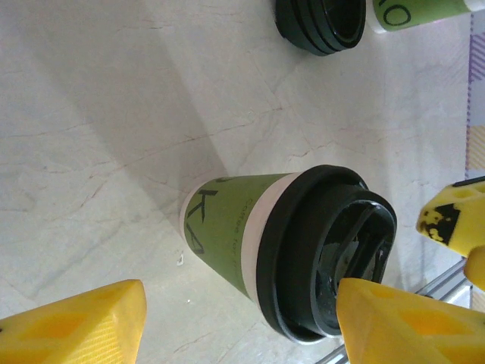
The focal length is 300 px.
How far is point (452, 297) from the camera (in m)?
0.570
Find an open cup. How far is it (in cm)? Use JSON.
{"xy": [417, 11], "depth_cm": 30.4}
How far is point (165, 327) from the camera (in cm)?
22.3
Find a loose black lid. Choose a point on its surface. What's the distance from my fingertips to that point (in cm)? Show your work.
Where the fingertips would meet: at (240, 295), depth ≈ 9.3 cm
Loose black lid: at (322, 23), depth ≈ 23.2 cm
Ahead = object depth − fingertip depth = 23.2 − 9.3 = 13.9 cm
Right of the fingertips ≈ 6.5 cm
Down from the fingertips ≈ -16.1 cm
Distance = √(ahead² + right² + down²) = √(13.9² + 6.5² + (-16.1)²) = 22.2 cm
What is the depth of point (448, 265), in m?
0.546
